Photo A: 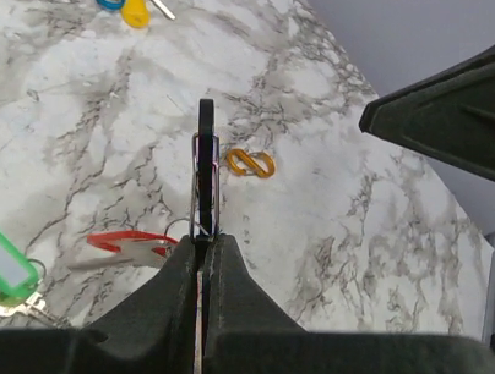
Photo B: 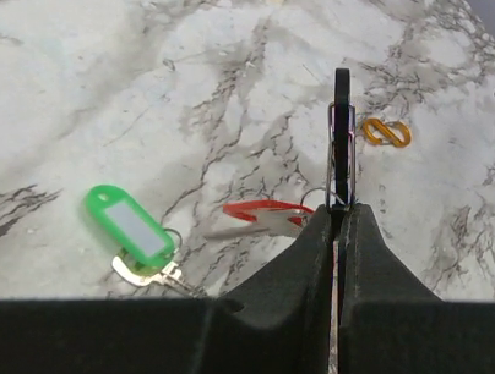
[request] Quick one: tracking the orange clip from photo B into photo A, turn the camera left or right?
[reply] Left.
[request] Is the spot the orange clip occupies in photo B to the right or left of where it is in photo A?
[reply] Right.
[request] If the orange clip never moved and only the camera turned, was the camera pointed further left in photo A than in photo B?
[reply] No.
